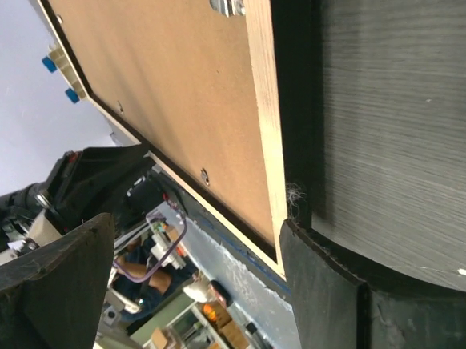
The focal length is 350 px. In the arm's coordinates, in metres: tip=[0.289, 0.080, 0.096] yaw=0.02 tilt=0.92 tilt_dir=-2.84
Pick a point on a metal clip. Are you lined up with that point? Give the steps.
Metal clip: pixel (226, 4)
Going straight down, the gripper lands at: (335, 118)
Offset right in the image ≈ -0.068 m
Offset up in the image ≈ 0.033 m
Image right, in the arm's axes = (cos(yaw), sin(yaw)) = (cos(0.02), sin(0.02)) = (1.000, 0.020)
Image up, in the arm's axes = (-sin(yaw), cos(yaw)) = (-0.020, 1.000)
Move = offset right · image right + offset up · image up = -0.068 · (1.000, 0.020) + 0.033 · (-0.020, 1.000) = (-0.069, 0.032) m
Target = tip + move = (0.289, 0.080) + (-0.069, 0.032) = (0.220, 0.112) m
Distance to move = √((-0.069)² + 0.032²) = 0.076 m
Lined up (within 0.02 m)? 0.076 ≥ 0.02, so no
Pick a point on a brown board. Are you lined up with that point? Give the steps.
Brown board: pixel (162, 51)
Going straight down, the gripper lands at: (335, 118)
Offset right in the image ≈ -0.139 m
Offset up in the image ≈ -0.048 m, after correcting for the viewing angle (in raw pixels, the point is above the landing spot)
Image right, in the arm's axes = (cos(yaw), sin(yaw)) = (cos(0.02), sin(0.02)) = (1.000, 0.020)
Image up, in the arm's axes = (-sin(yaw), cos(yaw)) = (-0.020, 1.000)
Move = offset right · image right + offset up · image up = -0.139 · (1.000, 0.020) + (-0.048) · (-0.020, 1.000) = (-0.138, -0.051) m
Target = tip + move = (0.289, 0.080) + (-0.138, -0.051) = (0.151, 0.029) m
Distance to move = √((-0.138)² + (-0.051)²) = 0.147 m
Lined up (within 0.02 m)? 0.147 ≥ 0.02, so no
